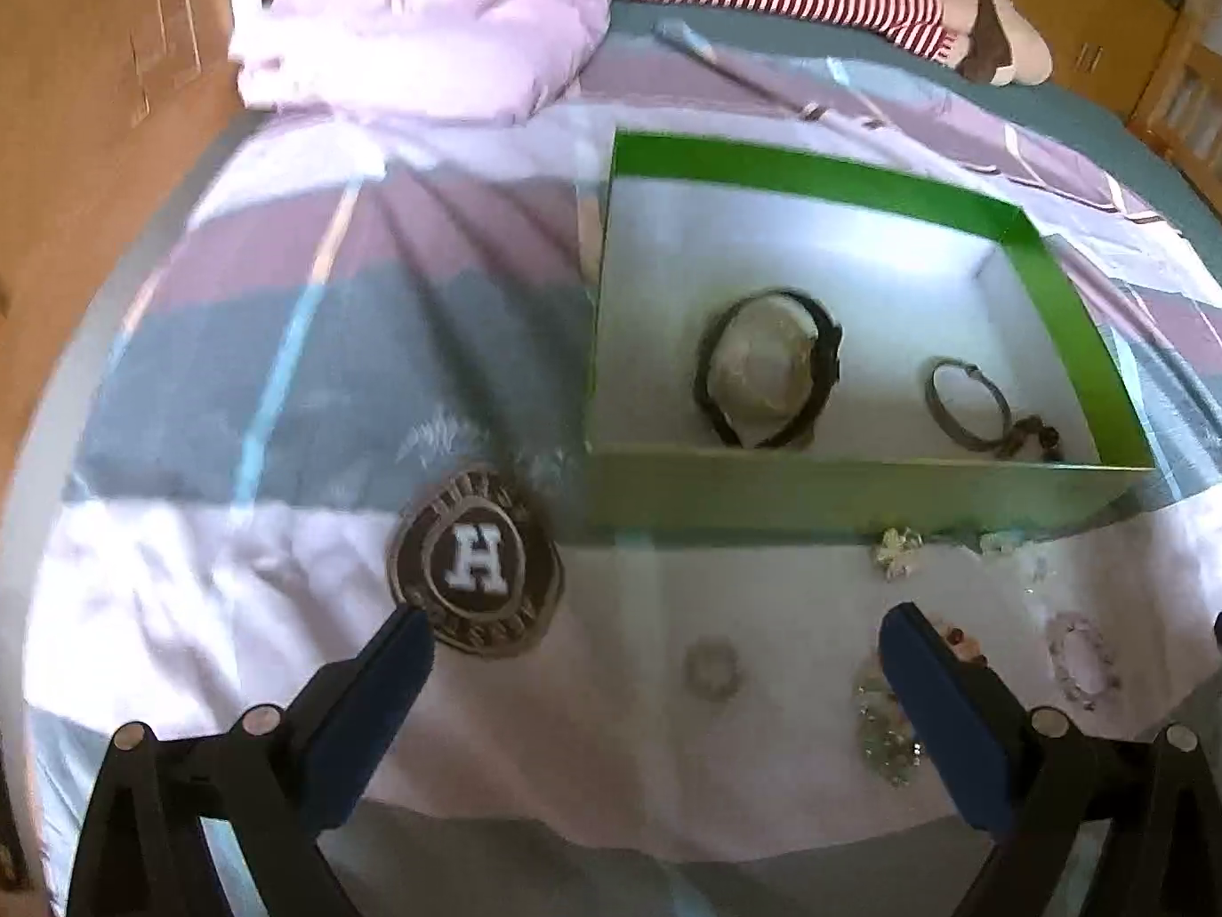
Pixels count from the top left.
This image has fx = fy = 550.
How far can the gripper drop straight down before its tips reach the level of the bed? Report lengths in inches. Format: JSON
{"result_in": 3.3}
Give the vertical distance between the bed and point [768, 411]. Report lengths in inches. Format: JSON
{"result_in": 0.9}
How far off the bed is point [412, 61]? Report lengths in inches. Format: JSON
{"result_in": 2.8}
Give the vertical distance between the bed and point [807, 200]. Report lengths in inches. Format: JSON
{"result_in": 1.5}
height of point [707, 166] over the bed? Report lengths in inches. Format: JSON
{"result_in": 2.0}
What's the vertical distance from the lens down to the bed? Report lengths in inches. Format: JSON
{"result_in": 8.5}
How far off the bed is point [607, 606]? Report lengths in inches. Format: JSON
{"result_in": 0.0}
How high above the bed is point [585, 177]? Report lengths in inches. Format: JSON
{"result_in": 0.0}
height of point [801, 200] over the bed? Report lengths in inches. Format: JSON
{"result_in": 1.4}
